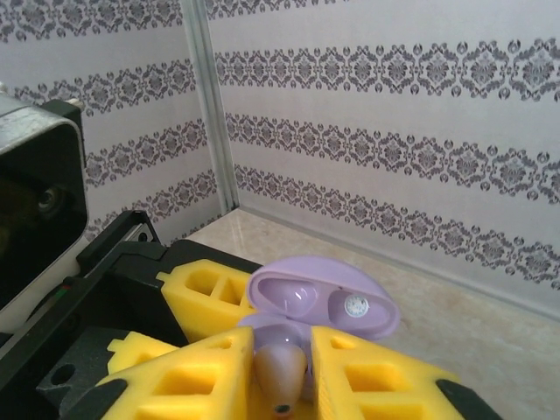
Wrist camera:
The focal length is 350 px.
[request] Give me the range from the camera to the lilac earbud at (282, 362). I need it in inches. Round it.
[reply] 3 inches
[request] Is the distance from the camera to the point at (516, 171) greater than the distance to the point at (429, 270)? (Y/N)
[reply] N
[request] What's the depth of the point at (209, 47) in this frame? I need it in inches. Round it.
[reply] 30 inches
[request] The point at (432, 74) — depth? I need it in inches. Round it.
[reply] 20 inches
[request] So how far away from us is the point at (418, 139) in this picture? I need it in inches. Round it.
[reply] 22 inches
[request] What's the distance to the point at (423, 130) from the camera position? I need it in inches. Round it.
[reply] 21 inches
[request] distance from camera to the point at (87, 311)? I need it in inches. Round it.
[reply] 5 inches
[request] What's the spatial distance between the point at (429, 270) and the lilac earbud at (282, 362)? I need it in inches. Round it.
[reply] 24 inches
